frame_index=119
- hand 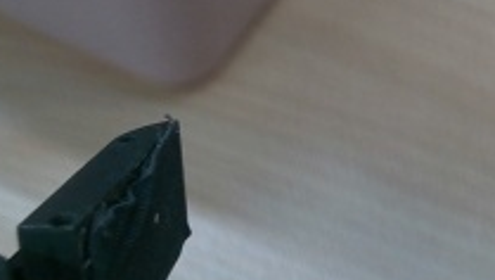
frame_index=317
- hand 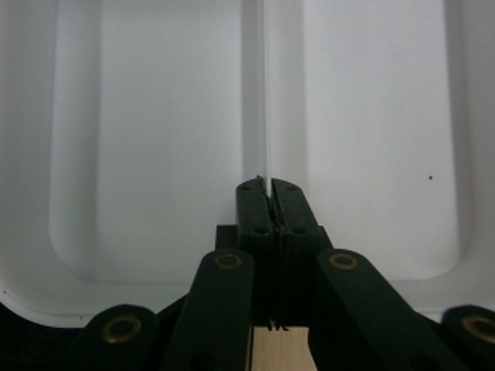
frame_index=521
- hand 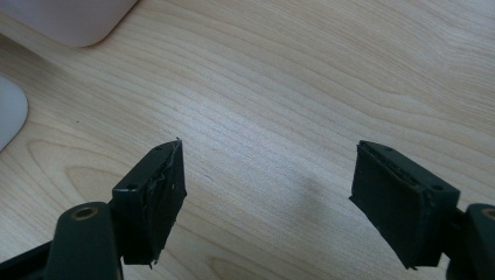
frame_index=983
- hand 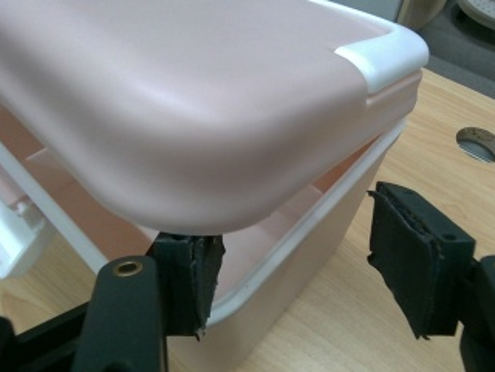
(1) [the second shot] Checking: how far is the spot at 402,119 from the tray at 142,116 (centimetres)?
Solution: roughly 14.5 centimeters
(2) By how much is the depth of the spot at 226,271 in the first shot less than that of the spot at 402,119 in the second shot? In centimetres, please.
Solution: 2.9 centimeters
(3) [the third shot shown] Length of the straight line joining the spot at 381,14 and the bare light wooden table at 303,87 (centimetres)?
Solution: roughly 7.6 centimeters
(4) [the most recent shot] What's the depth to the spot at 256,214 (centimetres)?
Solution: roughly 8.2 centimeters
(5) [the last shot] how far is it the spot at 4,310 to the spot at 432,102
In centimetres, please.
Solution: roughly 43.5 centimeters
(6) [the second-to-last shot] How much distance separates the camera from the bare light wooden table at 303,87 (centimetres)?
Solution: roughly 14.7 centimeters
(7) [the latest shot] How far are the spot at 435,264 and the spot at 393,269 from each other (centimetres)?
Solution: roughly 1.7 centimeters
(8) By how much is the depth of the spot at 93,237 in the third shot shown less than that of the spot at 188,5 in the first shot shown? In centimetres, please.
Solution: 10.8 centimeters
